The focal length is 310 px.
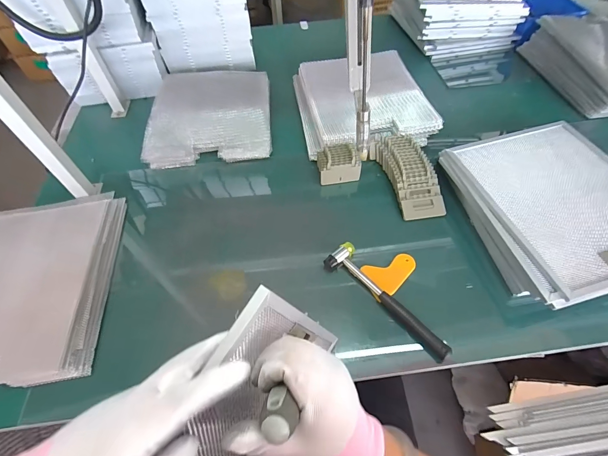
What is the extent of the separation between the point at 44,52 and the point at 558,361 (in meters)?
1.605

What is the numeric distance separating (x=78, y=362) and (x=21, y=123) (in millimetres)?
419

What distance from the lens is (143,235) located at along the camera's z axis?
108.4 centimetres

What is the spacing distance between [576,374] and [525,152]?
70.4 centimetres

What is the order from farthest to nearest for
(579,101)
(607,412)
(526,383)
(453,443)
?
(453,443), (579,101), (526,383), (607,412)

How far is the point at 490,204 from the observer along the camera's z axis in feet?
1.863

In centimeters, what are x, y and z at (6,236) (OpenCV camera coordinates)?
(-55.1, 1.6, 58.2)

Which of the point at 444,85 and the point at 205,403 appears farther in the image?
the point at 444,85

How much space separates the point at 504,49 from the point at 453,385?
110.1 cm

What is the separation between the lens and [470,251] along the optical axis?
2.078ft

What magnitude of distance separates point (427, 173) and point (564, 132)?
0.290 metres

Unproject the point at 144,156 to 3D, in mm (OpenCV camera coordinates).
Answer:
(-357, -159, 702)

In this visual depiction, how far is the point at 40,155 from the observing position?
58.5 centimetres

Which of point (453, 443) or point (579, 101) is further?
point (453, 443)

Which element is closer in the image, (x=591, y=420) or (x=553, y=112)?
(x=591, y=420)

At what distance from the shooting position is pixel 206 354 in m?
0.236

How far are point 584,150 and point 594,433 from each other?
53.1cm

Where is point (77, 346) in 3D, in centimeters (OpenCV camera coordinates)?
(-35.4, 18.5, 49.0)

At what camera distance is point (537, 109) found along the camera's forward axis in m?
0.809

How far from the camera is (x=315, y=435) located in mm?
239

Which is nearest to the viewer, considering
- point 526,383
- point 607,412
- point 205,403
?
point 205,403

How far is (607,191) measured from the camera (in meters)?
0.575

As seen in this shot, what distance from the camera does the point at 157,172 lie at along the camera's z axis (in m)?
1.085
